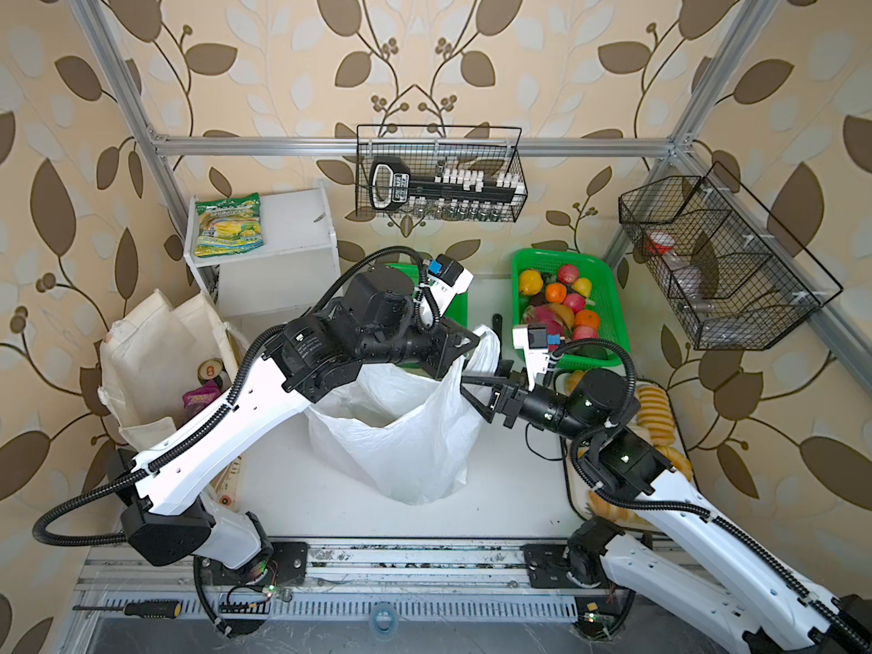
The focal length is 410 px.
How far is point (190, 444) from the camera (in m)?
0.40
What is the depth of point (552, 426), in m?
0.58
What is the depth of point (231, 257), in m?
0.81
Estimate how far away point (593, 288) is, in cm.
113.9
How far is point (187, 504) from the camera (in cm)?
41.8
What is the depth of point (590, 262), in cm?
114.3
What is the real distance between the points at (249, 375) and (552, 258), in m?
1.00
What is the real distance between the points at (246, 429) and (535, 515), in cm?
65.5
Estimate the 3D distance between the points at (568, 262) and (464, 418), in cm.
72.4
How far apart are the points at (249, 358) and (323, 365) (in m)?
0.08
